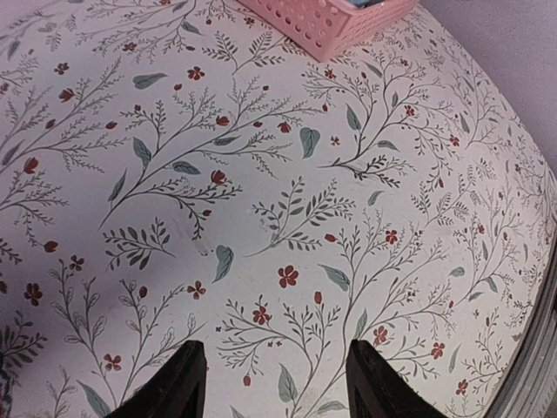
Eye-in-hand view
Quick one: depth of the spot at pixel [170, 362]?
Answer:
7.5 cm, roughly.
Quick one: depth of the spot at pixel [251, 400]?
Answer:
18.2 cm, roughly.
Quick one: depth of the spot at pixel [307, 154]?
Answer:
25.7 cm, roughly.
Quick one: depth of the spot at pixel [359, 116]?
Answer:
28.9 cm, roughly.
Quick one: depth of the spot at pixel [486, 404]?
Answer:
22.4 cm, roughly.
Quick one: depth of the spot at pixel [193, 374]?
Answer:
8.4 cm, roughly.
